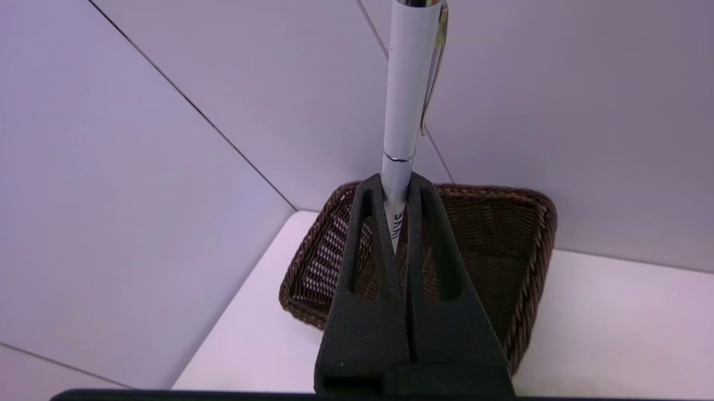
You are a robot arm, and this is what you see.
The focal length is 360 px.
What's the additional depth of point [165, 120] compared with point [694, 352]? 24.8 cm
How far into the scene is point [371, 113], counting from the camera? 38.3 cm
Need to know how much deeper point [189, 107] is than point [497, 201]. 19.7 cm
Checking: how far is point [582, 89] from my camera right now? 25.0 cm
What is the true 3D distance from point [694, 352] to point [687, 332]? 1.8 cm
